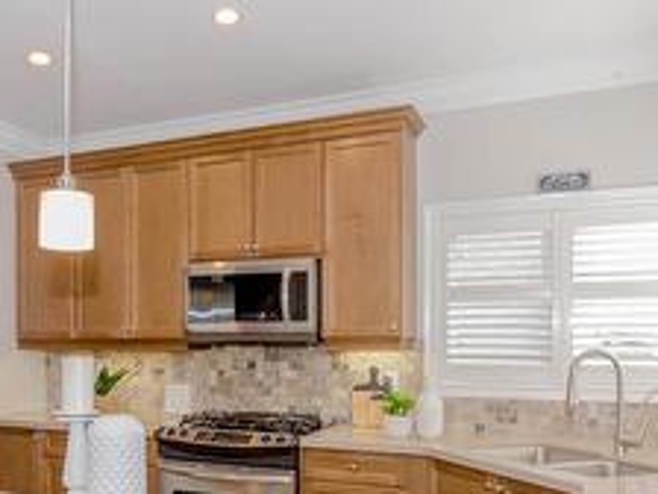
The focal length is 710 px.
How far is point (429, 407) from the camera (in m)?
3.529
